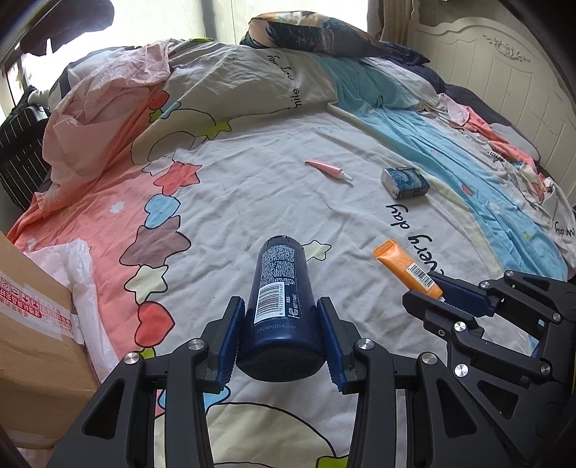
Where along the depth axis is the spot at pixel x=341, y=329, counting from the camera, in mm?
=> 88
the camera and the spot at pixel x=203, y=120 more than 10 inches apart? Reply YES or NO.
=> YES
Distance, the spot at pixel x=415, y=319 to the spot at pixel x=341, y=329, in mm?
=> 139
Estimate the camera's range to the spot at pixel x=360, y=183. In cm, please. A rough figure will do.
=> 28
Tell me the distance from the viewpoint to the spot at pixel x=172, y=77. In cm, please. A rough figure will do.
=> 32
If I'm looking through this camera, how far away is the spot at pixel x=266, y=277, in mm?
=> 118
